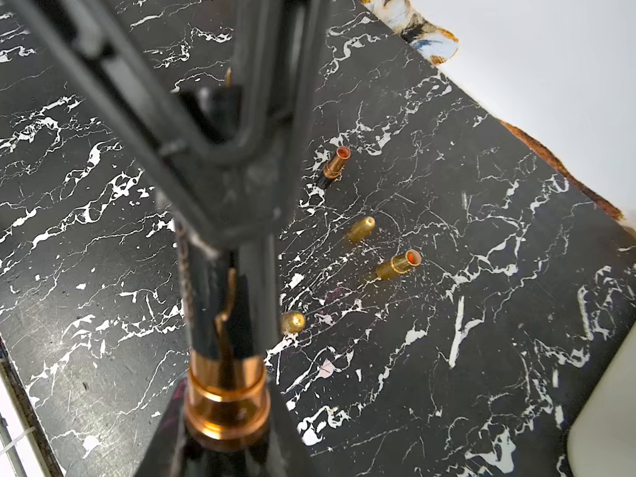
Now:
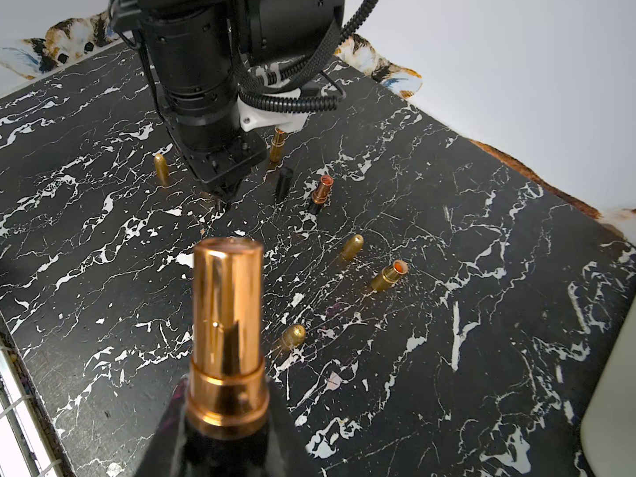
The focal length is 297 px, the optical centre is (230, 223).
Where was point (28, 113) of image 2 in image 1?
[4, 38]
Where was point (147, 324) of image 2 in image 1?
[132, 294]
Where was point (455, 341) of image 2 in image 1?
[456, 337]
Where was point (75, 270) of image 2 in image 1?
[55, 228]
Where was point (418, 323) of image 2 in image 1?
[421, 315]
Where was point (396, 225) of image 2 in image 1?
[409, 208]
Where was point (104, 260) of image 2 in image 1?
[88, 220]
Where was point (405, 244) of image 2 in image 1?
[416, 230]
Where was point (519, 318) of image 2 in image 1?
[524, 318]
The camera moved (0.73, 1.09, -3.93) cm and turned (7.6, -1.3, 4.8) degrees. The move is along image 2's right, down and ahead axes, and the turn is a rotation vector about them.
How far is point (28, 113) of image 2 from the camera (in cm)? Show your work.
In image 1: (4, 38)
Lens distortion: small, but non-square pixels can throw off triangulation
Estimated depth ≈ 52.4 cm
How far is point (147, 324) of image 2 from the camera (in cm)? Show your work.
In image 1: (132, 294)
Lens distortion: small, but non-square pixels can throw off triangulation
Estimated depth ≈ 35.8 cm
